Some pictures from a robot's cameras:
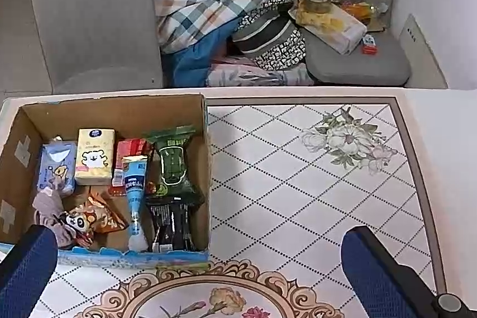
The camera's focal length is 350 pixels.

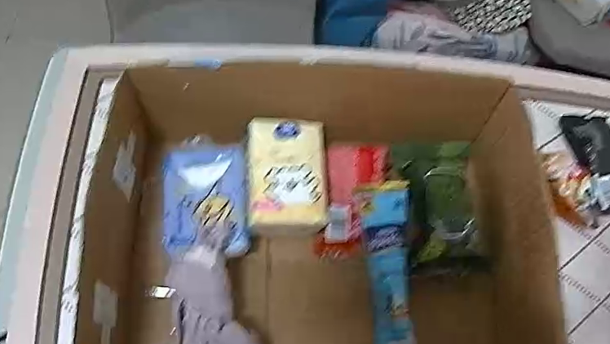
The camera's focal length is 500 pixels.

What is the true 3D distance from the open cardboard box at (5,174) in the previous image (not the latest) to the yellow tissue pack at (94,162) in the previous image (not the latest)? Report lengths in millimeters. About 152 mm, straight-line.
